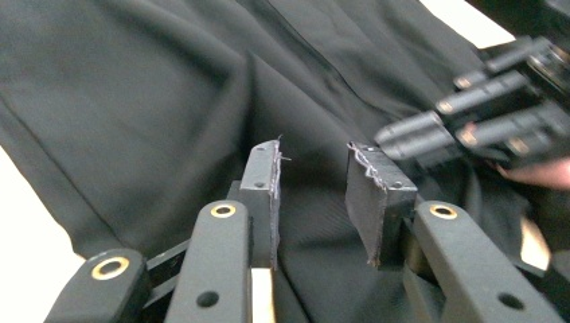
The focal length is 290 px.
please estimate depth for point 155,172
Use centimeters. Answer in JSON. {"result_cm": 16.1}
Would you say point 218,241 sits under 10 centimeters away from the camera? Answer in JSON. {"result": true}
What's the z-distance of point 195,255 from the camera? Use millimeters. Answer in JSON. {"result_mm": 59}
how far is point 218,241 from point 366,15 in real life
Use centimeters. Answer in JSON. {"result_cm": 30.6}
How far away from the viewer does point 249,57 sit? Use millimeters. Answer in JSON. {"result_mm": 218}
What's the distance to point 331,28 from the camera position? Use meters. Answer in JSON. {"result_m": 0.276}
